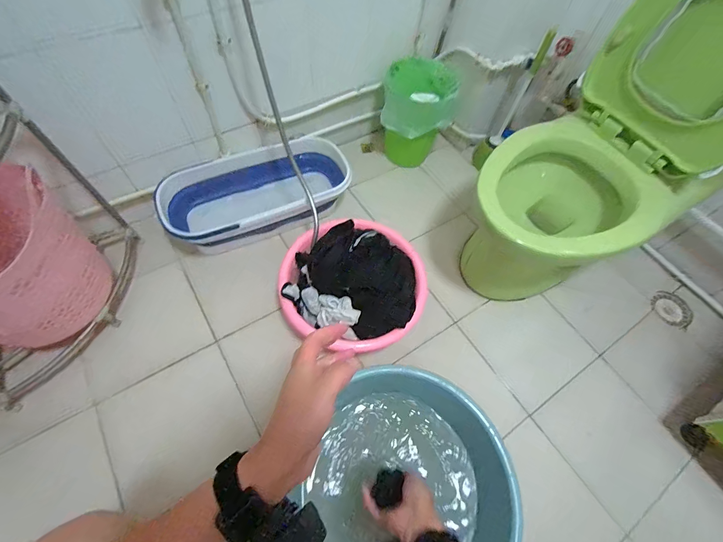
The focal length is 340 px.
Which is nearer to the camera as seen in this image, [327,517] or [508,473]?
[508,473]

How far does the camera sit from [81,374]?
0.863 meters

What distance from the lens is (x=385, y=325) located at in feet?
2.703

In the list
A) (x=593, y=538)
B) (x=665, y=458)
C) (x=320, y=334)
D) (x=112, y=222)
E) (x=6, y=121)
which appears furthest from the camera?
(x=112, y=222)

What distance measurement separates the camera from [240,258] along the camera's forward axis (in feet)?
3.373

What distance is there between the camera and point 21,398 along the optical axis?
0.811 meters

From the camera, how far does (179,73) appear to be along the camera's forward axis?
832 mm

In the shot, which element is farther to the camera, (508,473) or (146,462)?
(146,462)

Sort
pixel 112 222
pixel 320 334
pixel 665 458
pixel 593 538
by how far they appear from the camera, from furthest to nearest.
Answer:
1. pixel 112 222
2. pixel 665 458
3. pixel 593 538
4. pixel 320 334

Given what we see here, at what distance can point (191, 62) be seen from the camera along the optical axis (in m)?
0.819

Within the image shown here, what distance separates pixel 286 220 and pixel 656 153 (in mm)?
927

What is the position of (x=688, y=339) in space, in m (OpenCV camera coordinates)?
(1.014, 0.211, 1.054)

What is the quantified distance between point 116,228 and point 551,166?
125.1 cm

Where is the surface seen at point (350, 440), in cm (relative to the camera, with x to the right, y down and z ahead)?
(-2.6, 39.2, 78.7)

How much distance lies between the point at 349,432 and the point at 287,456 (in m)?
0.556

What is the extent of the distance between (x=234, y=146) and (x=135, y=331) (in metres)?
0.605

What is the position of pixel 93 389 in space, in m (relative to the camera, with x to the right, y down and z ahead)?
(-0.669, 0.295, 0.847)

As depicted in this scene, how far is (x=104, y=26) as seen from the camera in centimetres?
70.3

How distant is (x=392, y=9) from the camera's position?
1020 millimetres

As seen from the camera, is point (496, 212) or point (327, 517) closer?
point (327, 517)

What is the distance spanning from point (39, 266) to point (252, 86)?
669 mm

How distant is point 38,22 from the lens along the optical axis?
645 mm

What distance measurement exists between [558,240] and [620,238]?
0.402 ft
